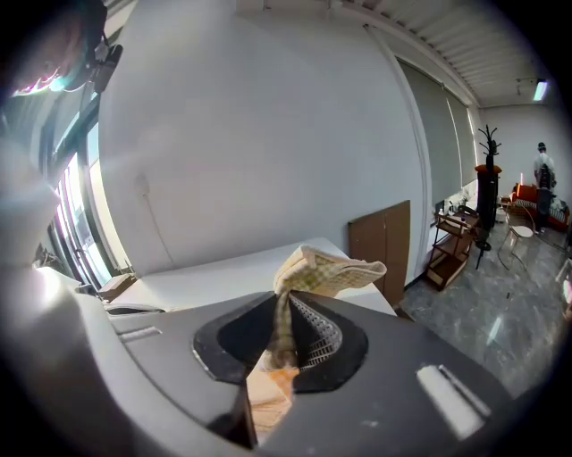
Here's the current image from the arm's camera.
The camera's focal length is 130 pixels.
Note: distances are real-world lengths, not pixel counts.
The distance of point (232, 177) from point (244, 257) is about 38.1 cm.
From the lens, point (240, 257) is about 58.7 cm away.
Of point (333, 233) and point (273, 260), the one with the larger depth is point (333, 233).
